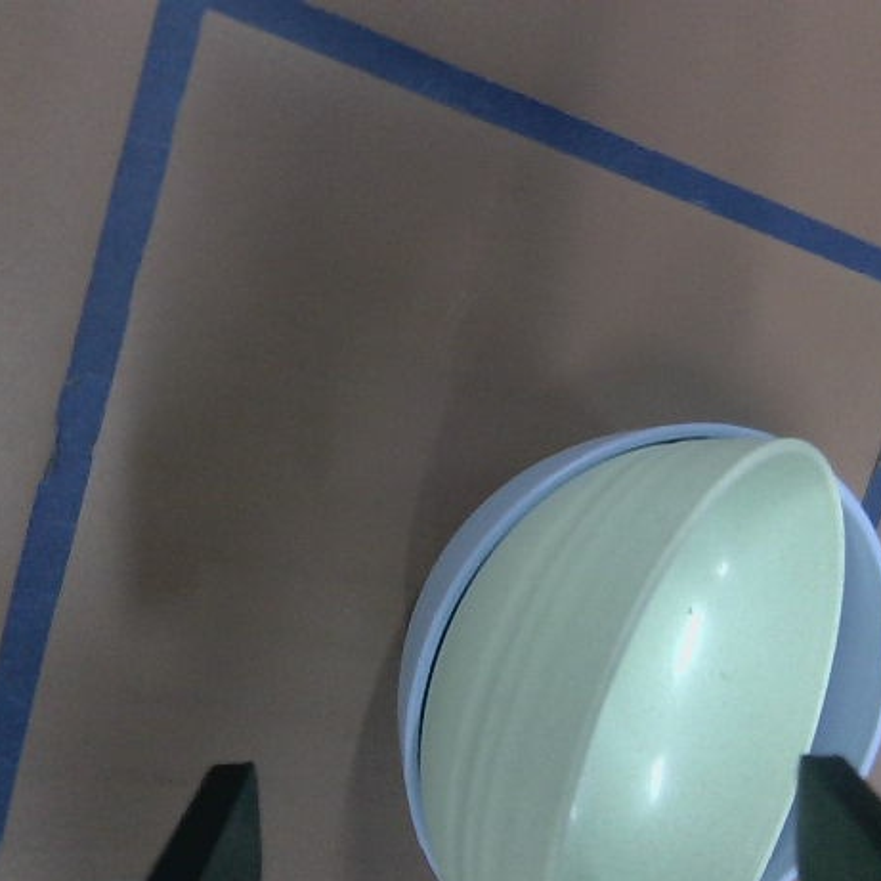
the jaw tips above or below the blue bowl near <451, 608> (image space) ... below
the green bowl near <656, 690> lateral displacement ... right by 0.045 metres
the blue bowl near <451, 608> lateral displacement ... left by 0.013 metres
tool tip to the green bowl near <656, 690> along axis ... 0.092 metres
